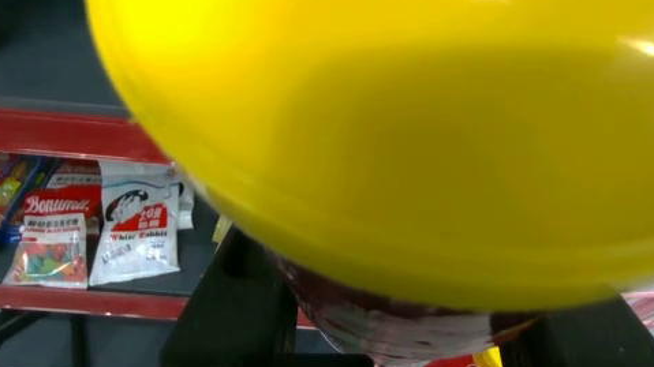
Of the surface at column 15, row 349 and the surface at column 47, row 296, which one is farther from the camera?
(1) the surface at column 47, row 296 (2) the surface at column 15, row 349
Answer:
(2) the surface at column 15, row 349
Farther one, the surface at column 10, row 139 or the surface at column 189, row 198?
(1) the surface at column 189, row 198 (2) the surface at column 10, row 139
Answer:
(1) the surface at column 189, row 198
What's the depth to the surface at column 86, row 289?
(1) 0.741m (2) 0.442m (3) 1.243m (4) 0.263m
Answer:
(1) 0.741m
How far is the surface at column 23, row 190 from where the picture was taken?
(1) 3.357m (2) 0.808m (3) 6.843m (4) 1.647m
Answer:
(2) 0.808m
